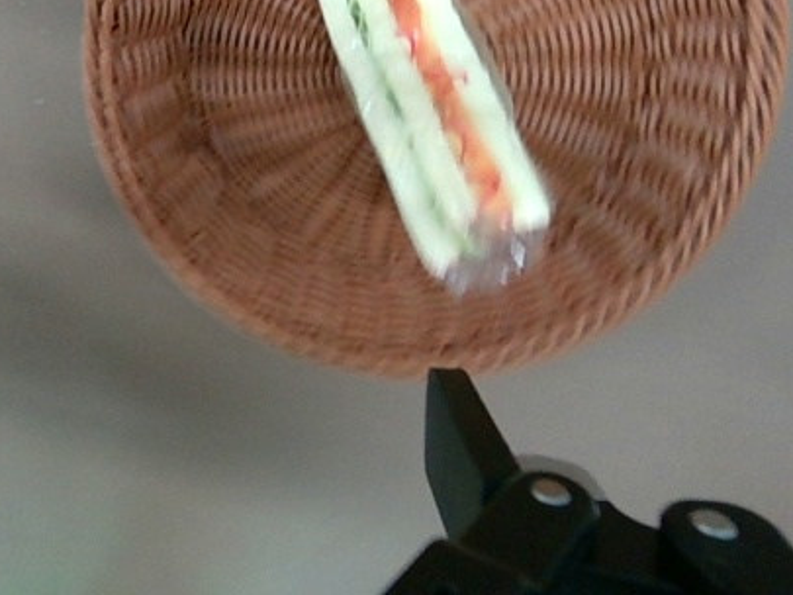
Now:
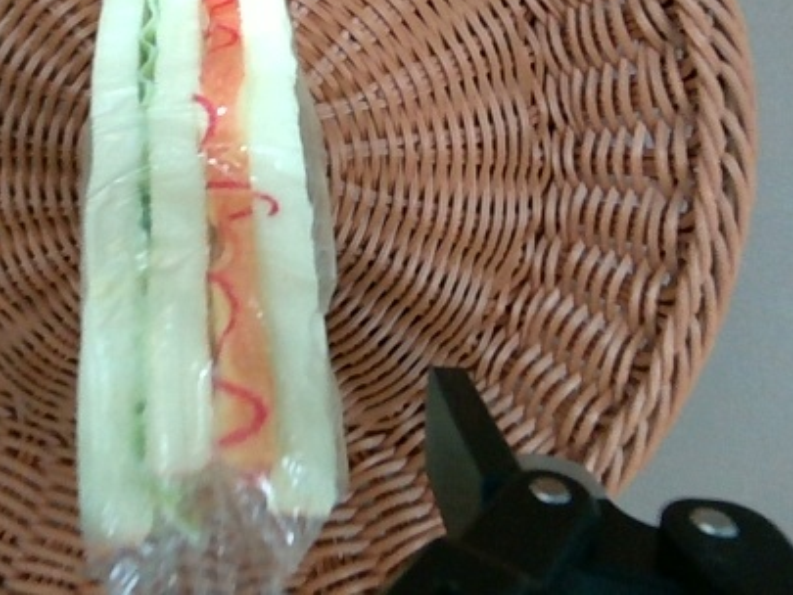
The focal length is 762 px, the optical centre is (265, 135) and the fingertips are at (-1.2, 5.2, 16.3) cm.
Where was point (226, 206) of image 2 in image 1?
[438, 88]
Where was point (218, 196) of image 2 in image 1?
[431, 84]
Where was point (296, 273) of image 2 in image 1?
[489, 110]
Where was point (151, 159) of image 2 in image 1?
[388, 77]
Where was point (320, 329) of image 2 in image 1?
[513, 135]
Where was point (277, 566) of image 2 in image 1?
[527, 260]
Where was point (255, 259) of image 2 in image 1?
[463, 109]
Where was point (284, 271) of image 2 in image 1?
[482, 110]
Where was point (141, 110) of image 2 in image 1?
[369, 52]
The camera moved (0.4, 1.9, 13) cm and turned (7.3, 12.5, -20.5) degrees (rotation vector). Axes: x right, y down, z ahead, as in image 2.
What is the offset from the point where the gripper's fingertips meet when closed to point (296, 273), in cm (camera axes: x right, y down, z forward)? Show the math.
Match in image 1: (489, 110)
Lens distortion: small, but the parallax is too slight for a reliable depth
Estimated depth: about 15.0 cm
Right of the camera = (x - centre x) * depth / focal length = (296 - 265) * 15.0 / 762 = 0.6 cm
Down from the camera = (y - centre y) * depth / focal length = (273 - 135) * 15.0 / 762 = 2.7 cm
From the fingertips = (right, down, depth) - fingertips = (0.6, 2.7, 15.0) - (-1.2, 5.2, 16.3) = (1.8, -2.5, -1.3) cm
Would the fingertips close on that exact spot? no
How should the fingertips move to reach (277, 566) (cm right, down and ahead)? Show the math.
Match in image 1: (527, 260)
Lens distortion: small
With the camera's turn undone = (527, 260) rotated by (-7.3, -12.5, 20.5) degrees = (285, 408)
Shift in y = 408 - 566 = -158 px
Pixels from centre = 408 - 135 = 273 px
Depth = (focal length * move down - pixels from centre * move ahead) / shift = (762 * 1.9 - 273 * 13) / (-158) = (1447.8 - 3549) / (-158) = -2101.2 / (-158) = 13.3 cm
Right of the camera = (x - centre x) * depth / focal length = (277 - 265) * 13.3 / 762 = 0.2 cm
Down from the camera = (y - centre y) * depth / focal length = (566 - 135) * 13.3 / 762 = 7.5 cm
From the fingertips = (right, down, depth) - fingertips = (0.2, 7.5, 13.3) - (-1.2, 5.2, 16.3) = (1.4, 2.3, -3.0) cm
Would the fingertips close on that exact spot? no
